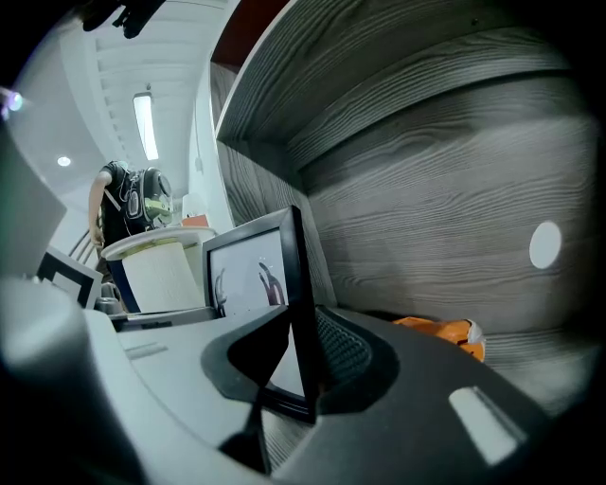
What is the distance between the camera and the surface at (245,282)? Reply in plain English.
About 13.4 centimetres.

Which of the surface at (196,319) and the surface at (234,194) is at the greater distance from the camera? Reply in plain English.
The more distant is the surface at (234,194).

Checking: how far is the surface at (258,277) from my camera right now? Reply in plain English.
Approximately 12.8 centimetres.

